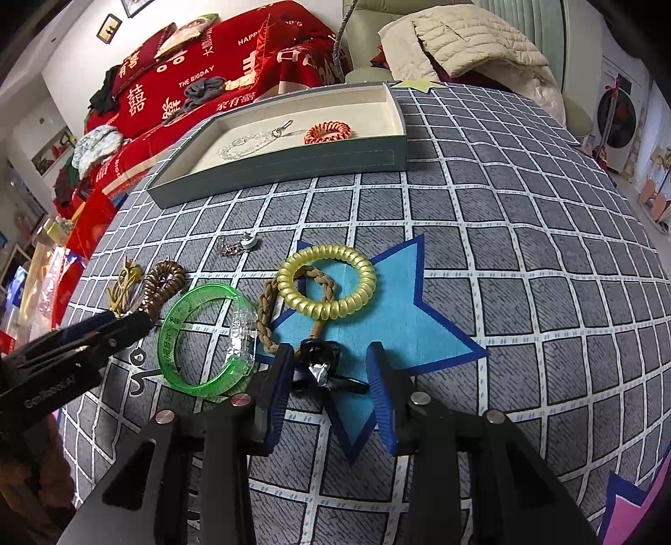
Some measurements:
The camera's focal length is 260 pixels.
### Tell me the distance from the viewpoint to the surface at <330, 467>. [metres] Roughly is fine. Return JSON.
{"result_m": 0.10}

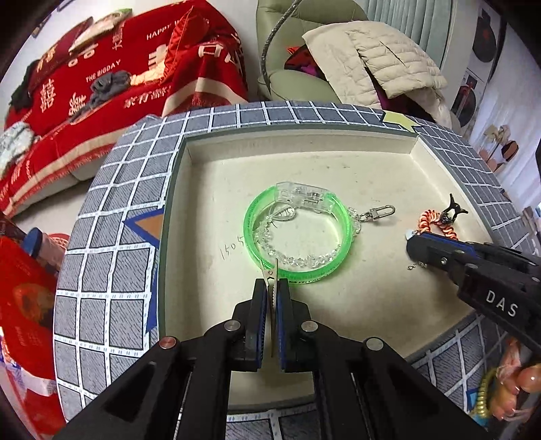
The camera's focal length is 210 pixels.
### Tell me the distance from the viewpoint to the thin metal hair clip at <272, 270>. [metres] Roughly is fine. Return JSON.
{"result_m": 0.13}

